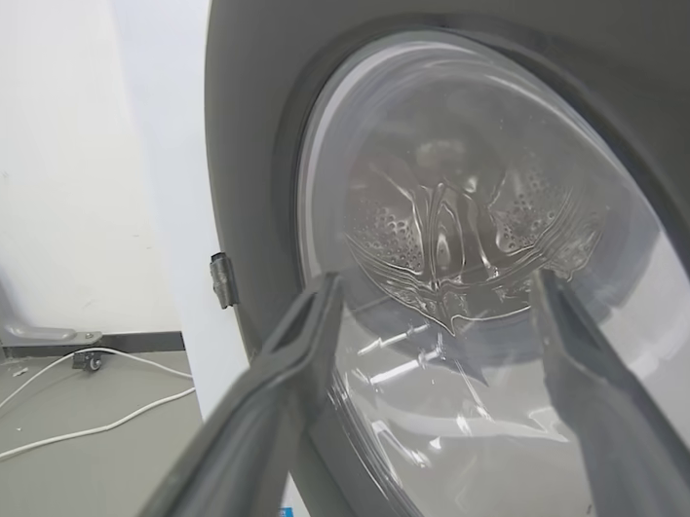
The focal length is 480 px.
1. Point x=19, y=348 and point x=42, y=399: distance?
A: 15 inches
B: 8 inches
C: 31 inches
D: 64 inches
B: 8 inches
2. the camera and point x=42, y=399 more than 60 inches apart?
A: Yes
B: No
B: No
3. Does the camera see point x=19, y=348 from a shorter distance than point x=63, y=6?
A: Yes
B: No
B: No
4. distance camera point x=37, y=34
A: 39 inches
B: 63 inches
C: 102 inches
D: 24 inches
A: 39 inches
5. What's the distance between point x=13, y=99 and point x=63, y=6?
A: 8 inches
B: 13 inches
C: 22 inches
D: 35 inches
A: 8 inches
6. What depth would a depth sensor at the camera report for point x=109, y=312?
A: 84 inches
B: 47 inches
B: 47 inches
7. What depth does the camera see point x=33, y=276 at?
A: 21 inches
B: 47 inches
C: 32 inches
B: 47 inches
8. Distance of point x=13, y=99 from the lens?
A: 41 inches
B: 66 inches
A: 41 inches
